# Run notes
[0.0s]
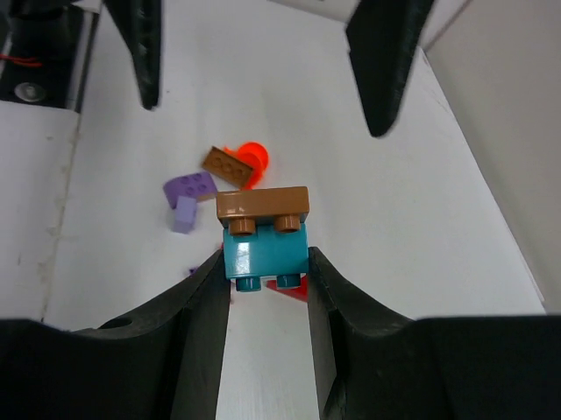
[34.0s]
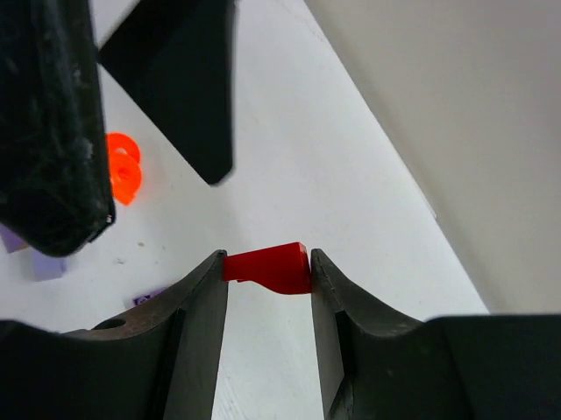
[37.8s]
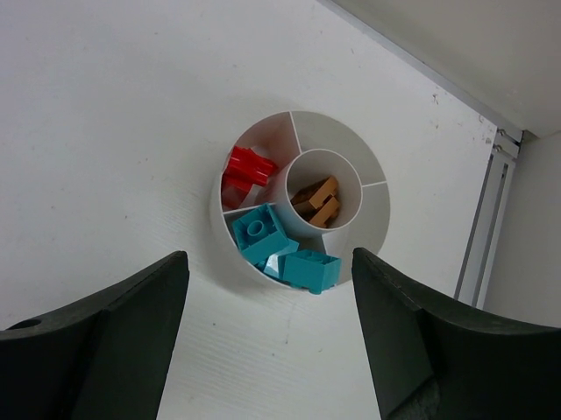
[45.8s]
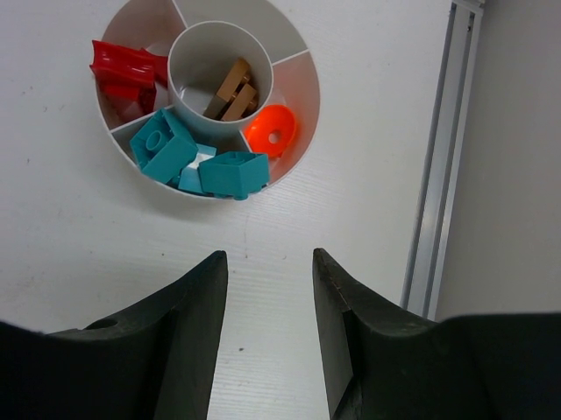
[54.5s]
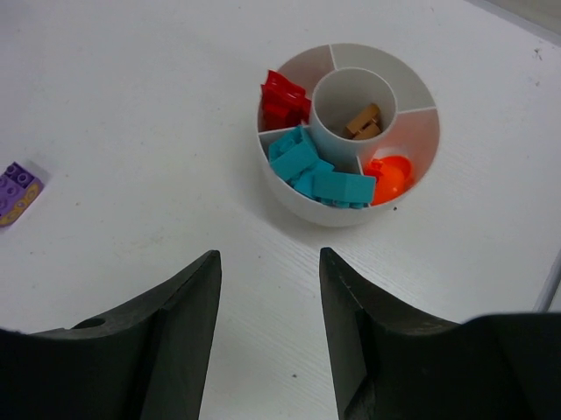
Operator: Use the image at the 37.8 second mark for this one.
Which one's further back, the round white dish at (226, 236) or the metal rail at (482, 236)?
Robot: The metal rail
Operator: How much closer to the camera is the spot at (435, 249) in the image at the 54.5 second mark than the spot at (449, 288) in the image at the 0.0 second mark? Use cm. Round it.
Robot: 16 cm
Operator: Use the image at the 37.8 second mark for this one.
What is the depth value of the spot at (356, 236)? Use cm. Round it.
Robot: Approx. 31 cm
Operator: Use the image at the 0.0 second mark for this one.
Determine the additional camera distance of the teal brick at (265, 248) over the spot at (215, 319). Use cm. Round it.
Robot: Approx. 2 cm
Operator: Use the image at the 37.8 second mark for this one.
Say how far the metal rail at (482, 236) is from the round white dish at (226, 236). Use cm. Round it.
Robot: Approx. 38 cm
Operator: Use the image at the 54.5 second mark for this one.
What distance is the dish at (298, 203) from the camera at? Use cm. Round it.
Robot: Approx. 28 cm
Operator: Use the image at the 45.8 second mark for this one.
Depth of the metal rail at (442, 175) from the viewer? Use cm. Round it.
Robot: Approx. 42 cm
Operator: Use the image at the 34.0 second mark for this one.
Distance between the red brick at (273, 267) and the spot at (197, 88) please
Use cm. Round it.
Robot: Approx. 8 cm
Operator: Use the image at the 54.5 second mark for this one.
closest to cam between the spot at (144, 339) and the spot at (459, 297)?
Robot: The spot at (144, 339)
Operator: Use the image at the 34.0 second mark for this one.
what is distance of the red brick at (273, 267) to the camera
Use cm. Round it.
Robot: Approx. 13 cm
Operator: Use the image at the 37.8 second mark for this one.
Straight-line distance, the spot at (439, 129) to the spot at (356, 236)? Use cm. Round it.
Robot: Approx. 24 cm
